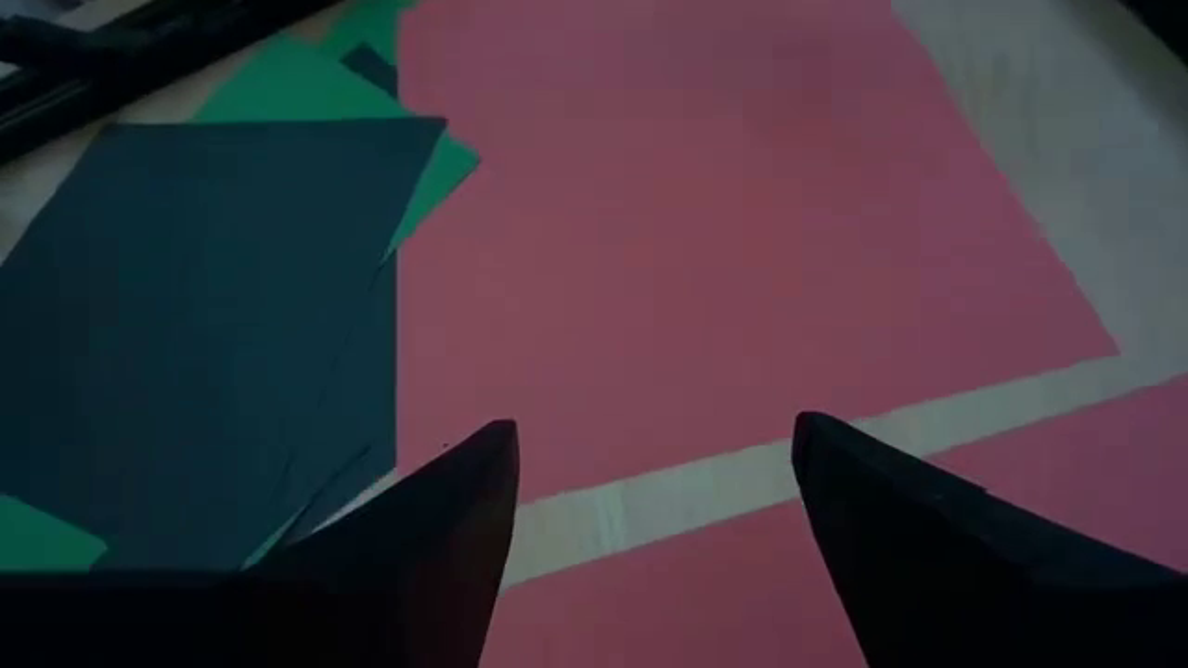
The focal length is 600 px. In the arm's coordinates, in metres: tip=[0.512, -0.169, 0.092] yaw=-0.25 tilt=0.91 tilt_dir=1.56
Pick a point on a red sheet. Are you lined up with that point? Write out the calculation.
Red sheet: at (732, 249)
Where the gripper would land if it went straight down: (712, 532)
Error right in the image ≈ 0.017 m
Error up in the image ≈ 0.097 m
Image right, in the arm's axes = (cos(yaw), sin(yaw)) = (cos(-0.25), sin(-0.25)) = (0.969, -0.247)
Image up, in the arm's axes = (-sin(yaw), cos(yaw)) = (0.247, 0.969)
Move = error right × image right + error up × image up = 0.017 × (0.969, -0.247) + 0.097 × (0.247, 0.969) = (0.040, 0.090) m
New position = tip + move = (0.512, -0.169) + (0.040, 0.090) = (0.552, -0.079) m
Length of the move = √(0.040² + 0.090²) = 0.098 m
Lined up (within 0.02 m)? 0.098 ≥ 0.02, so no
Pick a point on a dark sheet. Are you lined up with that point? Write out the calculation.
Dark sheet: at (192, 275)
Where the gripper would land if it went straight down: (712, 532)
Error right in the image ≈ -0.259 m
Error up in the image ≈ 0.145 m
Image right, in the arm's axes = (cos(yaw), sin(yaw)) = (cos(-0.25), sin(-0.25)) = (0.969, -0.247)
Image up, in the arm's axes = (-sin(yaw), cos(yaw)) = (0.247, 0.969)
Move = error right × image right + error up × image up = -0.259 × (0.969, -0.247) + 0.145 × (0.247, 0.969) = (-0.215, 0.204) m
New position = tip + move = (0.512, -0.169) + (-0.215, 0.204) = (0.297, 0.035) m
Length of the move = √((-0.215)² + 0.204²) = 0.296 m
Lined up (within 0.02 m)? 0.296 ≥ 0.02, so no
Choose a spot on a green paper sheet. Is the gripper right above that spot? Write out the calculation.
Green paper sheet: at (43, 544)
Where the gripper would land if it went straight down: (712, 532)
Error right in the image ≈ -0.300 m
Error up in the image ≈ 0.012 m
Image right, in the arm's axes = (cos(yaw), sin(yaw)) = (cos(-0.25), sin(-0.25)) = (0.969, -0.247)
Image up, in the arm's axes = (-sin(yaw), cos(yaw)) = (0.247, 0.969)
Move = error right × image right + error up × image up = -0.300 × (0.969, -0.247) + 0.012 × (0.247, 0.969) = (-0.288, 0.086) m
New position = tip + move = (0.512, -0.169) + (-0.288, 0.086) = (0.224, -0.083) m
Length of the move = √((-0.288)² + 0.086²) = 0.301 m
Lined up (within 0.02 m)? 0.301 ≥ 0.02, so no
